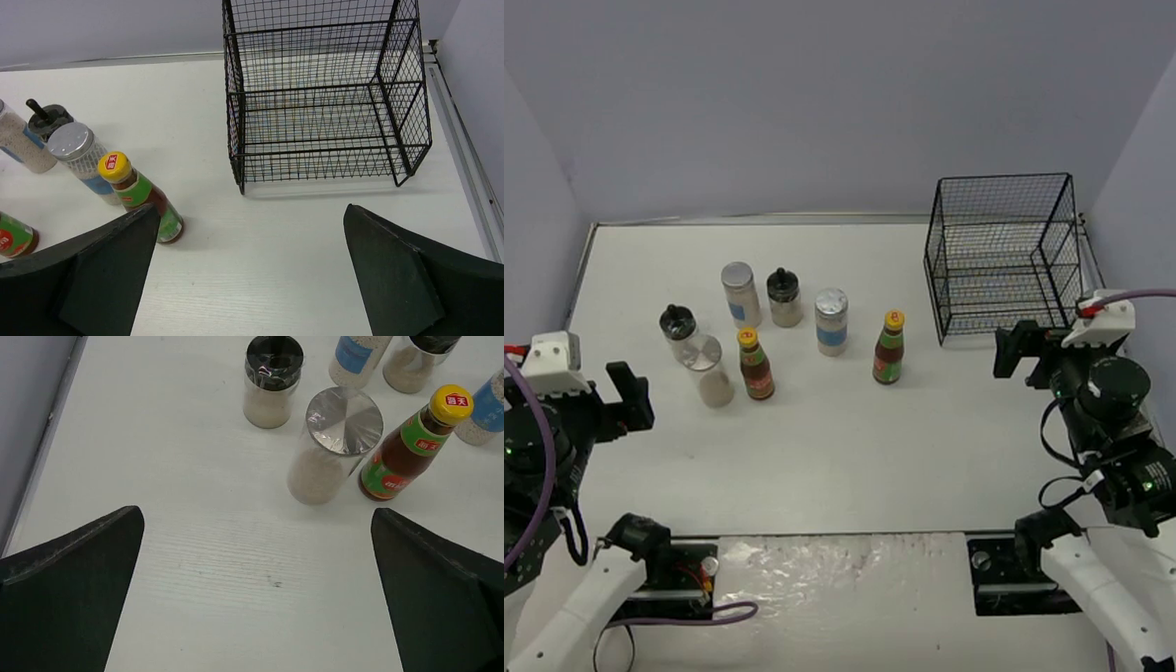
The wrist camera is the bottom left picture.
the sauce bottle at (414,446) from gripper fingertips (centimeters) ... 24
